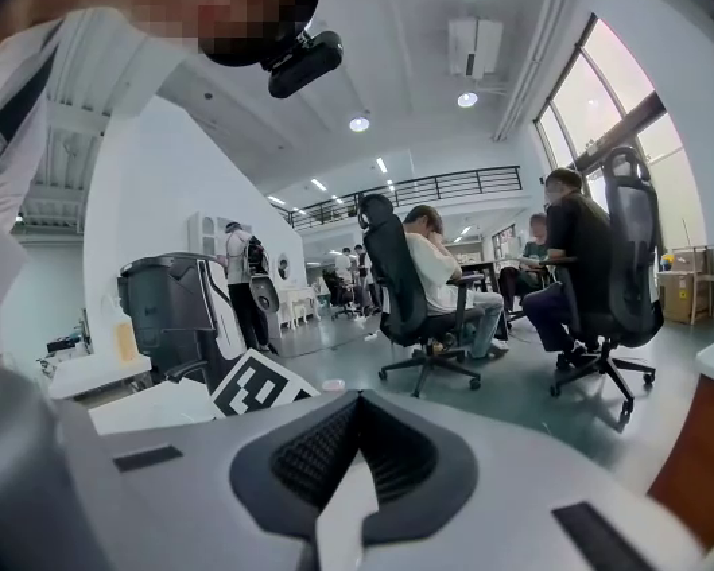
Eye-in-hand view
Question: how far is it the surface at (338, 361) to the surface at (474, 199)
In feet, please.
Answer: 18.9

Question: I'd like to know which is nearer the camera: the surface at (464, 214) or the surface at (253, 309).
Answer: surface at (253, 309)

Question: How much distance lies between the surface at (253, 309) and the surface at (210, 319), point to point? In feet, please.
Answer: 3.1

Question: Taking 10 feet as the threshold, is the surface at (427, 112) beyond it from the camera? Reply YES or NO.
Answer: YES

